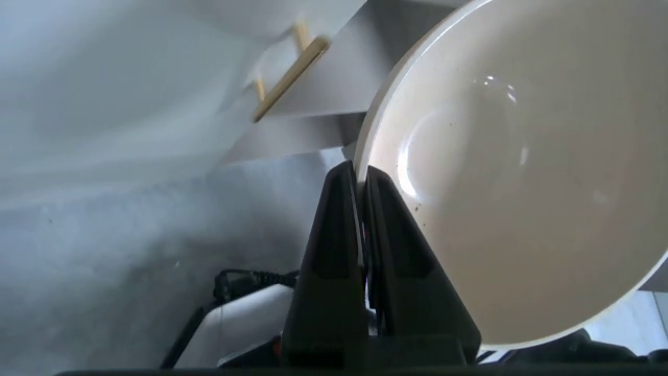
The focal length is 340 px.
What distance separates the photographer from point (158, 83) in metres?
0.238

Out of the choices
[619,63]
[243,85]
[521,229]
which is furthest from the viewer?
[243,85]

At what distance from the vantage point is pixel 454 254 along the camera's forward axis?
164mm

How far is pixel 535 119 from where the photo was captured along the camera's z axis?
0.500 ft

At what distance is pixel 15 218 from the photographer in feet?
2.089

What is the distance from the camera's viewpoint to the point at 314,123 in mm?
867

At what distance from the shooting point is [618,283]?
0.472 ft

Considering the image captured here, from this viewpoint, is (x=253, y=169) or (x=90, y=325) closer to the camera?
(x=90, y=325)

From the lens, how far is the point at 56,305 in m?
0.669

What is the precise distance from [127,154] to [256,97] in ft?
0.521

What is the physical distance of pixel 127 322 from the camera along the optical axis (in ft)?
2.408

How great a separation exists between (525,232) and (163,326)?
824 millimetres

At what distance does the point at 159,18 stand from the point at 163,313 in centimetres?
76.3

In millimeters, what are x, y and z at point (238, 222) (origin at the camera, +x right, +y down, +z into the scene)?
(-241, 80, 874)

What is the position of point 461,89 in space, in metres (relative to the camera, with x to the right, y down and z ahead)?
(0.055, -0.043, 0.143)

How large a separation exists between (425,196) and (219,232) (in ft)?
2.526

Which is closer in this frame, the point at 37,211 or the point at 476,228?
the point at 476,228

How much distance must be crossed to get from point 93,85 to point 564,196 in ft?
0.895

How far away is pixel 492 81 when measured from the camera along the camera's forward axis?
0.471 ft

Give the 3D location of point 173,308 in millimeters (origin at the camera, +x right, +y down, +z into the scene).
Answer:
(-368, 272, 784)

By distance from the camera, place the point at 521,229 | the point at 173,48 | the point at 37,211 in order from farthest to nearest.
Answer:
the point at 37,211 > the point at 173,48 > the point at 521,229

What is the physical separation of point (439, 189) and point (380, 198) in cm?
7.1
